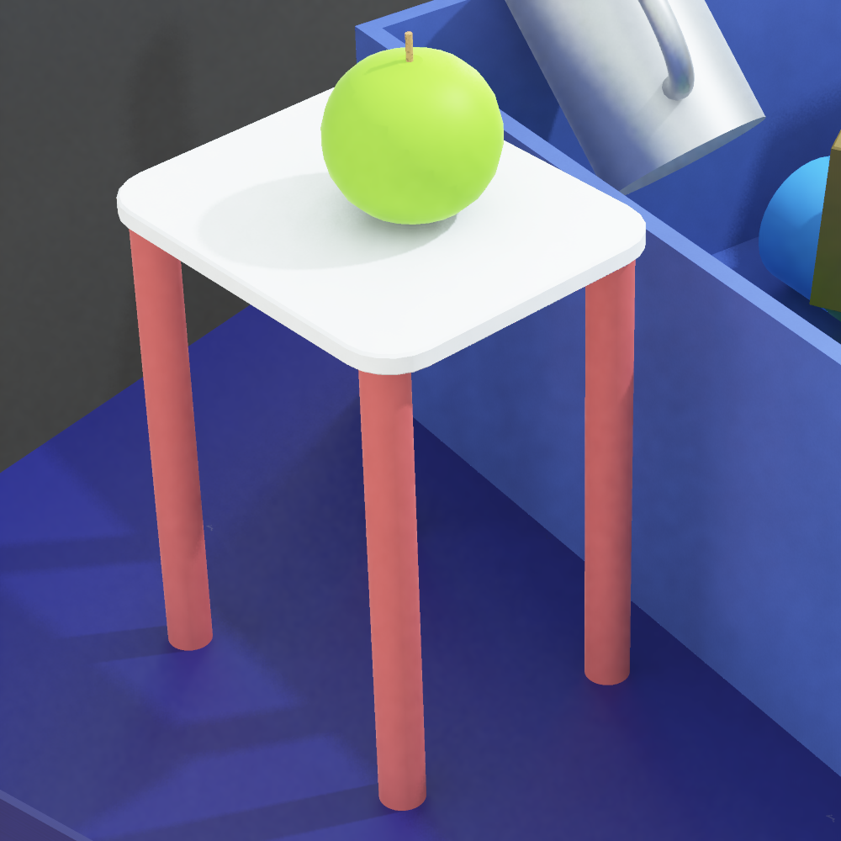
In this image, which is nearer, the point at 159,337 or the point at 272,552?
the point at 159,337

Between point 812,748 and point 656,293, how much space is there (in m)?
0.174

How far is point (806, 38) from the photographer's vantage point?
1358mm

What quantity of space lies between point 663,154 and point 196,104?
17.24 inches

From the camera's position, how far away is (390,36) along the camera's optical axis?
1214mm

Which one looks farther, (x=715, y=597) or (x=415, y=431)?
(x=415, y=431)

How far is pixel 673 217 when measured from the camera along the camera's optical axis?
4.475ft

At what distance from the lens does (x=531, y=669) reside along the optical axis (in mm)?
1157

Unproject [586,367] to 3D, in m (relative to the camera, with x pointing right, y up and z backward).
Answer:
(0.058, 0.019, -1.074)

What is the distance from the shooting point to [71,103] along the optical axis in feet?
4.927

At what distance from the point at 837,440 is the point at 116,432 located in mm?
373

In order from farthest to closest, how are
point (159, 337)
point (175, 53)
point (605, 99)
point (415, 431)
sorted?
point (175, 53), point (415, 431), point (605, 99), point (159, 337)

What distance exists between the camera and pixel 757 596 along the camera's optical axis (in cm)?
110.9

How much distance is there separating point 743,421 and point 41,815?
0.285 m

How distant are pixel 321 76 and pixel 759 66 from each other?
1.214 feet

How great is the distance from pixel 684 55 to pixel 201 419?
0.270m

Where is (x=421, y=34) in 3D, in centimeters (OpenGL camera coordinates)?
(0.1, 15.4, -123.3)

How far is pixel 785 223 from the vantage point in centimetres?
132.6

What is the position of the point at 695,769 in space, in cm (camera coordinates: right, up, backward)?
(9.9, -12.5, -110.8)

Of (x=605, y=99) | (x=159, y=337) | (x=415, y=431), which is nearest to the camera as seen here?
(x=159, y=337)

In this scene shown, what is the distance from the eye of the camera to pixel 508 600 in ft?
3.910

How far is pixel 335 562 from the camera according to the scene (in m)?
1.215
